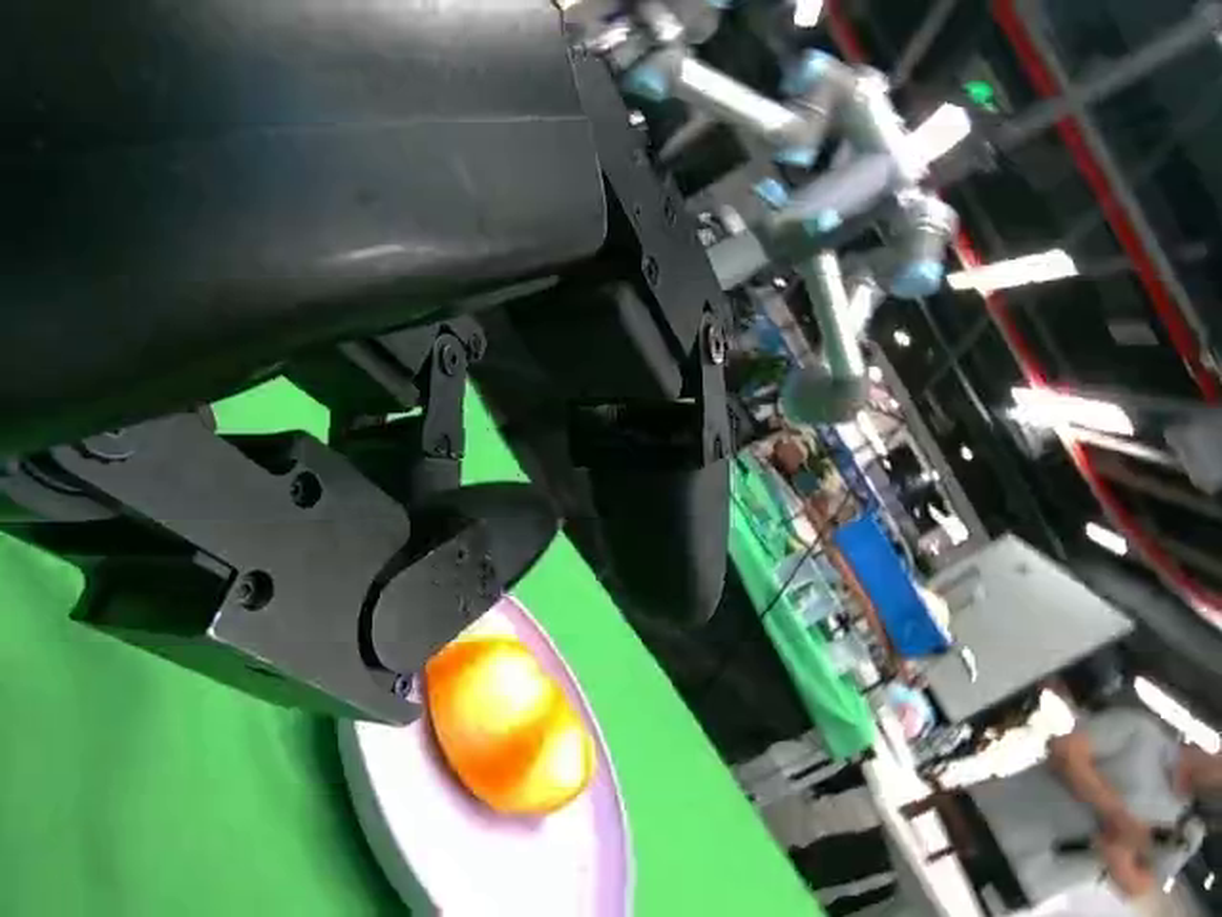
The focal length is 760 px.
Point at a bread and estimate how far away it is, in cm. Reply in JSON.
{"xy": [501, 726], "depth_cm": 31.5}
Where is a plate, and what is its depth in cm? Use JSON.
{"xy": [583, 870], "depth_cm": 35.4}
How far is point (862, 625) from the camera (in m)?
1.131
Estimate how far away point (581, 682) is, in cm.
50.8
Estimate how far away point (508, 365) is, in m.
1.098
